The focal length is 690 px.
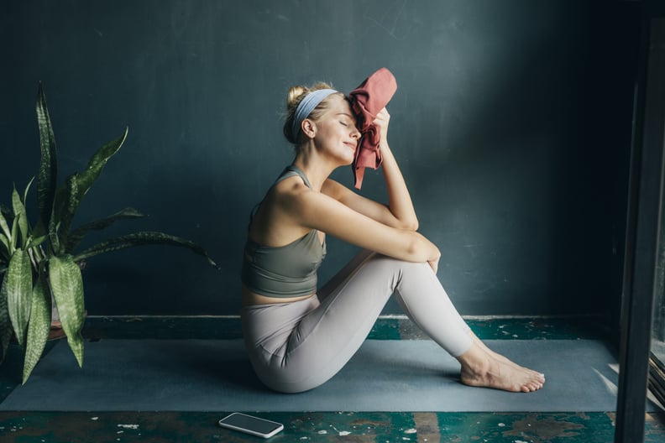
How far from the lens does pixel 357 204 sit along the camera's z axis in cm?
282

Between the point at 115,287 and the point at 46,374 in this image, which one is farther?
the point at 115,287

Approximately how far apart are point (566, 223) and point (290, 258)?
156 centimetres

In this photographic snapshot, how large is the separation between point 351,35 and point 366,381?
1545 millimetres

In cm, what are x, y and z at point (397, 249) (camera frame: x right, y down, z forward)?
(22, 10, 240)

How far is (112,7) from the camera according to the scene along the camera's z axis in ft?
10.3

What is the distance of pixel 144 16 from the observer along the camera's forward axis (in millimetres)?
3148

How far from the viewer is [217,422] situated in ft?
7.76

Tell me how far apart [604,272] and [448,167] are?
92 cm

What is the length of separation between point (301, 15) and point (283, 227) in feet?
3.97

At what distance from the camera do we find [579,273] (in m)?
3.38

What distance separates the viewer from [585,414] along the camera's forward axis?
2404 mm

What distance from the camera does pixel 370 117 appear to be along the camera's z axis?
2445 millimetres

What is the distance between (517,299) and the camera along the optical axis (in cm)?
340

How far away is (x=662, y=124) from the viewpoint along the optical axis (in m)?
1.68

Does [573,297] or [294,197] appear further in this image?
[573,297]

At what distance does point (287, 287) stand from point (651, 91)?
1.36 metres

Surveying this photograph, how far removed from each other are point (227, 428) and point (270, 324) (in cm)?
38

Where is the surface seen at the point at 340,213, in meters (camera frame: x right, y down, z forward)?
(0.03, -0.03, 2.36)

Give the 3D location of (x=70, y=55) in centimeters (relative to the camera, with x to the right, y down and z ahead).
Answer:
(-120, -76, 318)

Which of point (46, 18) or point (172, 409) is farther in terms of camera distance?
point (46, 18)
